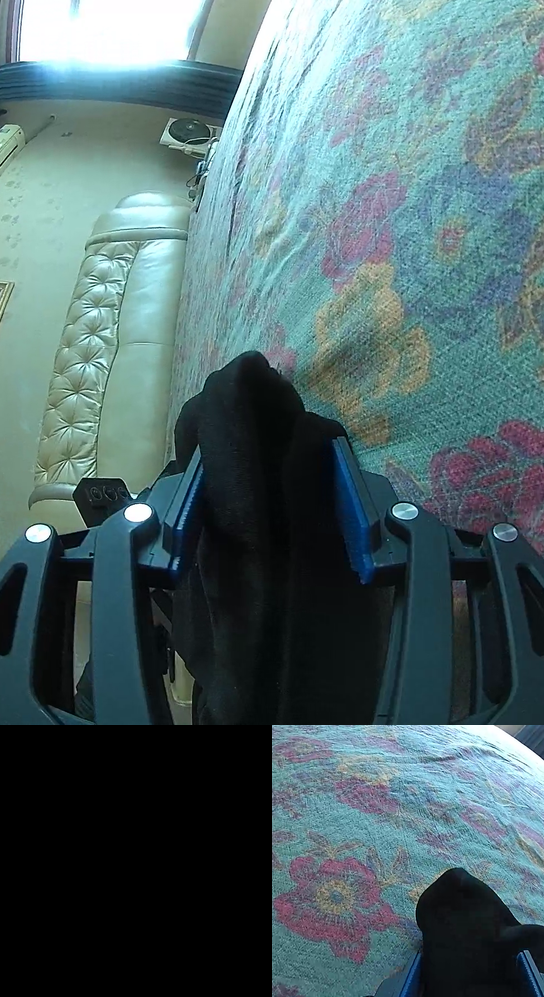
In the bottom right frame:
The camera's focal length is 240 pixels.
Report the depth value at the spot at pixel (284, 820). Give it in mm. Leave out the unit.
168
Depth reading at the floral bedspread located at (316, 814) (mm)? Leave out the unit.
186
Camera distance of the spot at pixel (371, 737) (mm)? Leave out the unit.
334
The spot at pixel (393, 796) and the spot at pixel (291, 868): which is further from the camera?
spot at pixel (393, 796)
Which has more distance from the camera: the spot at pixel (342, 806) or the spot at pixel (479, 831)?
spot at pixel (479, 831)
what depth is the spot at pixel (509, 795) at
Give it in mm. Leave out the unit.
425
